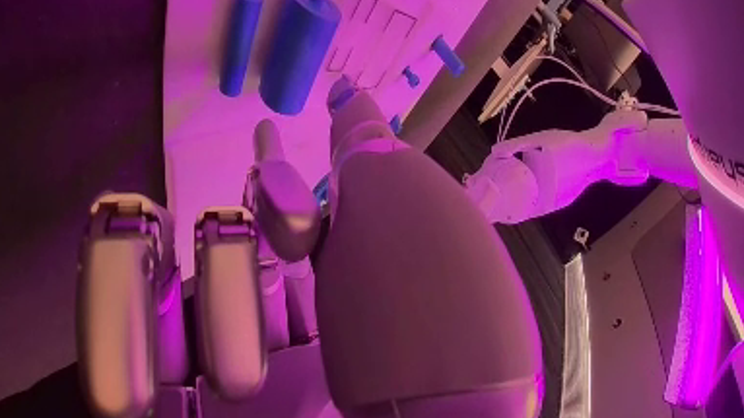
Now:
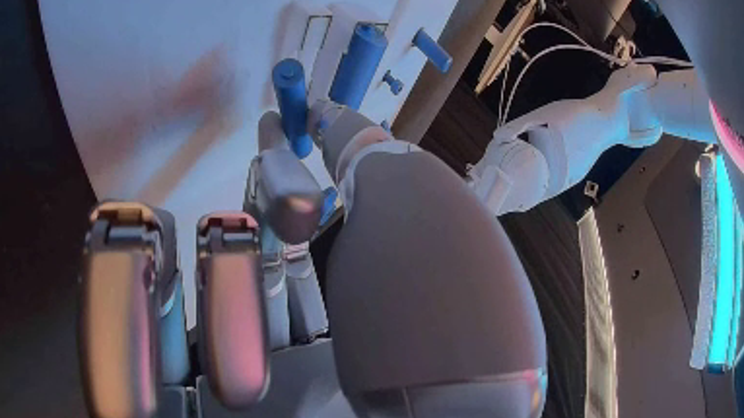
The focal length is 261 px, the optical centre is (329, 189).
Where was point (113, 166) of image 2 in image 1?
[188, 64]
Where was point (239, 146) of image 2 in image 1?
hidden
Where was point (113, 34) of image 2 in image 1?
out of view
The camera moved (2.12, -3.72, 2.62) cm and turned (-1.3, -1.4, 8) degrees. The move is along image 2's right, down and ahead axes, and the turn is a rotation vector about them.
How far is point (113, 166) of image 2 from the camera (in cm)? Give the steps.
Same point in image 1: (188, 64)
Lens distortion: too large to triangulate
Depth ≈ 9.8 cm
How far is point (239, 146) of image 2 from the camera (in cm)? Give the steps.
Same point in image 1: hidden, so can't triangulate
Depth ≈ 16.5 cm
